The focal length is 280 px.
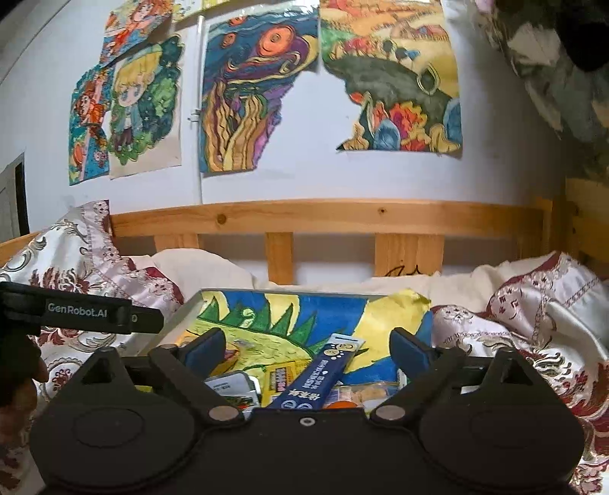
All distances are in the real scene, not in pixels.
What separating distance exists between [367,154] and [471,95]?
0.812 feet

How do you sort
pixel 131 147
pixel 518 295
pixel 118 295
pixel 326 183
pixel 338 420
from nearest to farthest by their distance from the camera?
1. pixel 338 420
2. pixel 518 295
3. pixel 118 295
4. pixel 326 183
5. pixel 131 147

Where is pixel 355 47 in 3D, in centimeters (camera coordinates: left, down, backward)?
(-9.1, -40.9, -42.0)

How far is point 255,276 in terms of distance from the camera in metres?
0.540

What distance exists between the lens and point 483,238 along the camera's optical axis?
43.2 centimetres

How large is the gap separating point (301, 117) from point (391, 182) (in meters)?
0.209

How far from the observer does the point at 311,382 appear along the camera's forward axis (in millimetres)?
248

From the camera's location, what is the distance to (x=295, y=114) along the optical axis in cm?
49.0

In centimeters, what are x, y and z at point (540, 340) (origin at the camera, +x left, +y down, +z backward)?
(-25.5, 8.5, -22.5)

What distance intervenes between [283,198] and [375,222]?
0.190m

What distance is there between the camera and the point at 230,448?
0.148ft

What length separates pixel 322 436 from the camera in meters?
0.050

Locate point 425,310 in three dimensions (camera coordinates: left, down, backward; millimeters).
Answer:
(-143, 58, -321)

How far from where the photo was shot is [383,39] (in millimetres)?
406

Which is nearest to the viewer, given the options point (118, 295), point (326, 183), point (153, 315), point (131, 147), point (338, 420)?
point (338, 420)

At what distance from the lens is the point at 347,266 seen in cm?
51.4

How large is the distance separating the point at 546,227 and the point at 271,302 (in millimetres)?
495

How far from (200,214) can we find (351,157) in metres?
0.304

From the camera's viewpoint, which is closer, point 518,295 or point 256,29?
point 518,295

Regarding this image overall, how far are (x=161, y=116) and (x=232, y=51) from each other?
22.2 cm

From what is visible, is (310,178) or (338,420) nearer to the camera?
(338,420)

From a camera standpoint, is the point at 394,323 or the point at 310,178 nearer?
the point at 394,323

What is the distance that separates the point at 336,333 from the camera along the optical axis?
365 millimetres
